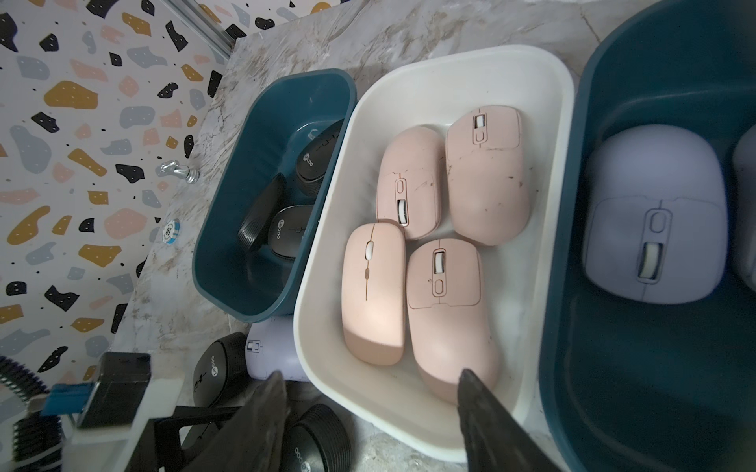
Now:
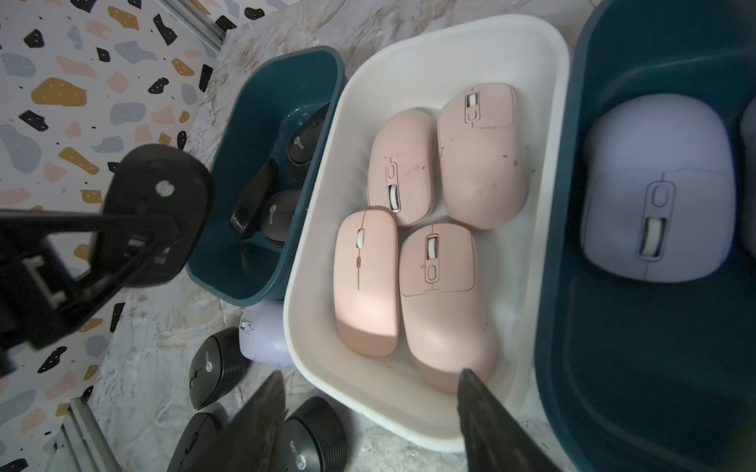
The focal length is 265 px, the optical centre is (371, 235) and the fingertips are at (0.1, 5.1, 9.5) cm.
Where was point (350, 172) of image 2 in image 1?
[359, 185]
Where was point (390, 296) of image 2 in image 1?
[397, 308]
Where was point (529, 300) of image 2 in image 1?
[534, 316]
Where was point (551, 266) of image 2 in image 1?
[555, 286]
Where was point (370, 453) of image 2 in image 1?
[374, 461]
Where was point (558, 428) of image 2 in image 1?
[560, 439]
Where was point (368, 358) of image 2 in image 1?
[374, 368]
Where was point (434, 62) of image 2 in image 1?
[444, 84]
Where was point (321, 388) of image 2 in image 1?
[327, 394]
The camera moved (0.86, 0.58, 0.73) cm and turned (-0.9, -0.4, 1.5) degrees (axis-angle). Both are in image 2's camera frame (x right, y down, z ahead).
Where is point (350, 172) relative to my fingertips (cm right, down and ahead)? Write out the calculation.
In image 1: (359, 185)
Lens distortion: small
Without the rotation = (359, 185) rotated by (0.9, 0.4, -1.5) degrees = (359, 181)
Shift in x = 359 - 350 = 9 px, too small to triangulate
Estimated depth ≈ 23.7 cm
Right of the camera ≈ -1.9 cm
Down from the camera ≈ -5.2 cm
Offset = (right, down, depth) - fingertips = (-1.9, -5.2, 23.7) - (0.1, 5.1, 9.5) = (-2.0, -10.3, 14.2) cm
Between the fingers? no
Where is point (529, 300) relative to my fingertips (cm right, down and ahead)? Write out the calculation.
In image 1: (534, 316)
Lens distortion: small
Without the rotation = (534, 316) rotated by (0.9, 0.4, -1.5) degrees = (538, 308)
Shift in x = 538 - 529 = 9 px, too small to triangulate
Estimated depth ≈ 12.4 cm
Right of the camera = (x - centre x) * depth / focal length = (529 - 371) * 12.4 / 265 = 7.4 cm
Down from the camera = (y - centre y) * depth / focal length = (300 - 235) * 12.4 / 265 = 3.0 cm
Offset = (right, down, depth) - fingertips = (7.4, 3.0, 12.4) - (0.1, 5.1, 9.5) = (7.3, -2.1, 2.9) cm
Between the fingers? no
